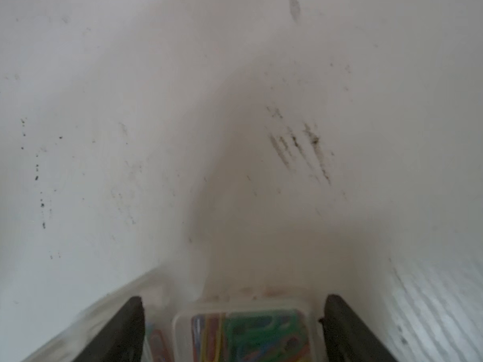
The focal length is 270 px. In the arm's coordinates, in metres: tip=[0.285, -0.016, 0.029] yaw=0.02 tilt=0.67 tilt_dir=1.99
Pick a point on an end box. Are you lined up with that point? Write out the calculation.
End box: pixel (245, 340)
Where the gripper would land if lowered straight down: (246, 296)
Error right in the image ≈ 0.004 m
Error up in the image ≈ -0.010 m
Image right, in the arm's axes = (cos(yaw), sin(yaw)) = (cos(0.02), sin(0.02)) = (1.000, 0.020)
Image up, in the arm's axes = (-sin(yaw), cos(yaw)) = (-0.020, 1.000)
Move = error right × image right + error up × image up = 0.004 × (1.000, 0.020) + (-0.010) × (-0.020, 1.000) = (0.004, -0.010) m
Goal = tip + move = (0.285, -0.016) + (0.004, -0.010) = (0.289, -0.026) m
Length of the move = √(0.004² + (-0.010)²) = 0.011 m
Lined up (within 0.02 m)? 0.011 < 0.02, so yes
